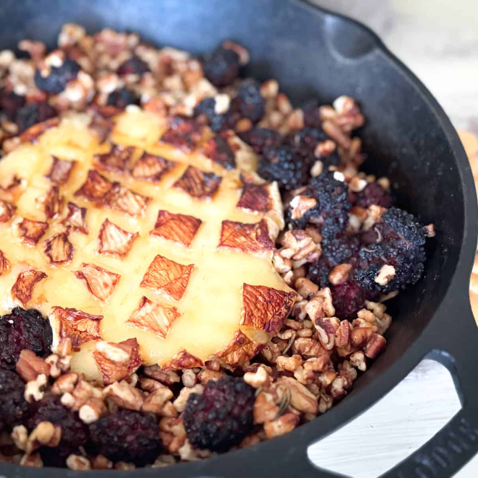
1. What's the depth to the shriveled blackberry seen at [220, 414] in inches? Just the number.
10.5
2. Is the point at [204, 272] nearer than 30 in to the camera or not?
Yes
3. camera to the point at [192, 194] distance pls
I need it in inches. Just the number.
13.1
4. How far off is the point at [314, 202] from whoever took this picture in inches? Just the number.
12.7
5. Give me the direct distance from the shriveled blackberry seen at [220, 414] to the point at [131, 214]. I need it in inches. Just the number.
3.6
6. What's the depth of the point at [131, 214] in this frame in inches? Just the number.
12.8
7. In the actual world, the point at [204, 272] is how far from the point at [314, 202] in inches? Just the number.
1.9
